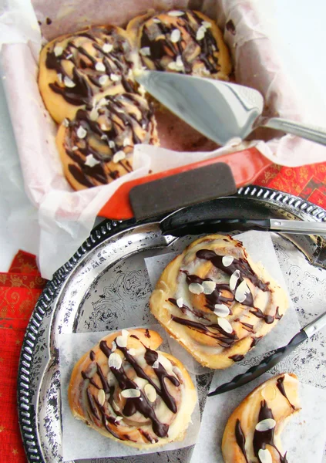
Operator: Tell me the distance from the viewpoint to the spot at x=265, y=329. No need to be exact.
Robot: 0.65 metres.
Operator: Estimate depth: the metal utensil blade. No need to be exact.
Robot: 0.68 metres.
Operator: Depth estimate for the spot at x=147, y=240, please. No need to be exact.
Robot: 0.68 metres.
Operator: Say the depth of the spot at x=235, y=390. No need to be exact.
Robot: 0.66 metres.
Operator: Estimate the camera's range to the spot at x=192, y=252. No need to be exact.
Robot: 0.66 metres.
